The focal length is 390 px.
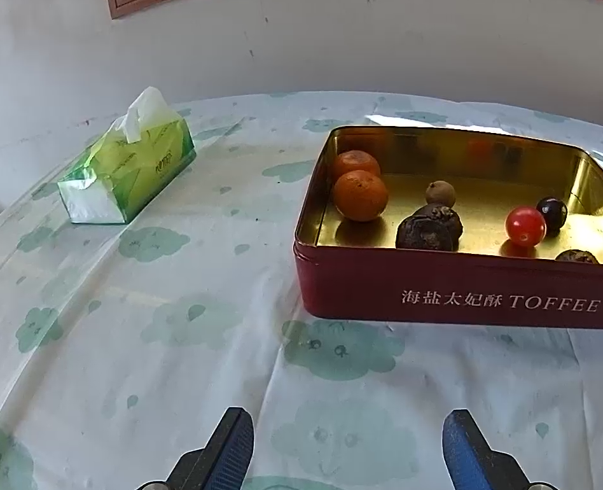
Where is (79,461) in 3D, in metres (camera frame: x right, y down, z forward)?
(-0.128, 0.111, 0.167)

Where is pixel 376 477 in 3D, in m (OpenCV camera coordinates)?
(0.031, 0.101, 0.148)

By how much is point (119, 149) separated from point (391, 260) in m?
0.30

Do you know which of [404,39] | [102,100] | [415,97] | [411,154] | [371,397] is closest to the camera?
[371,397]

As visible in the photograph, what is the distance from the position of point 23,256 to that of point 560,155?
547 millimetres

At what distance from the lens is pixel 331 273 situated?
0.688 feet

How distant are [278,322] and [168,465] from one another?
0.342 ft

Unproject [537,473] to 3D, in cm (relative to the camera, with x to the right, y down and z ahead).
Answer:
(10.7, 10.1, 13.2)

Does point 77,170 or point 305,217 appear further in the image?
point 77,170

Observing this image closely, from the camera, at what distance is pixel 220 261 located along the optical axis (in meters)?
0.28

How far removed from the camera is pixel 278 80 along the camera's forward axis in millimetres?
732

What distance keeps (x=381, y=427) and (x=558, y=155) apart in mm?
295

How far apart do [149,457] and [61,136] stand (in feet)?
3.69

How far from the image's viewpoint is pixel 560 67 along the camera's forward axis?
1.738 feet

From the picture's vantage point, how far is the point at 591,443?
13.6 centimetres

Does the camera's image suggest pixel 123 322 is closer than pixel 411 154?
Yes

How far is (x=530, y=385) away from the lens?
170 mm

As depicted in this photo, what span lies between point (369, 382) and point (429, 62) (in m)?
0.62

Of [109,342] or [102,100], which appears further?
[102,100]

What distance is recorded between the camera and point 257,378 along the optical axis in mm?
199

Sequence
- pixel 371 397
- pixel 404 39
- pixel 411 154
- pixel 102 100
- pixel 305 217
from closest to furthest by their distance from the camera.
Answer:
1. pixel 371 397
2. pixel 305 217
3. pixel 411 154
4. pixel 404 39
5. pixel 102 100

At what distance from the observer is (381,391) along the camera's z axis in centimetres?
18.3

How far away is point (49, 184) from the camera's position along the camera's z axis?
1.653ft
